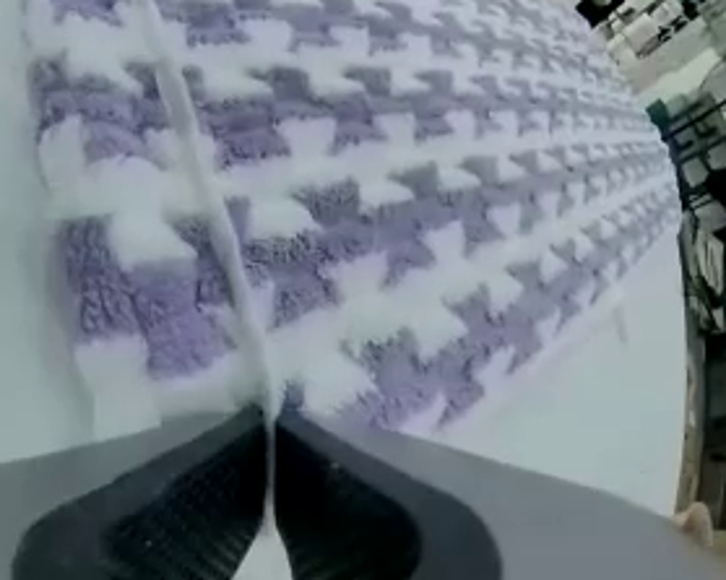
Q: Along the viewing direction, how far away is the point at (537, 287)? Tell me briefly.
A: Somewhere near 19.2 cm.
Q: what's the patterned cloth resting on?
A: a white surface
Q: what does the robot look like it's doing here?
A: It seems to be gripping and handling a patterned cloth, maybe to fold or spread it.
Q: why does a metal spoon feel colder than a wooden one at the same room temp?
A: Metal conducts heat away from your hand faster than wood does.
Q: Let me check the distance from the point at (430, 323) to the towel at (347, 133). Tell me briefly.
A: Best guess: 8.2 cm.
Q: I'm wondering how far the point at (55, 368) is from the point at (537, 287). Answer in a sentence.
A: They're about 20.1 cm apart.
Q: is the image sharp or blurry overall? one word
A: Blurry
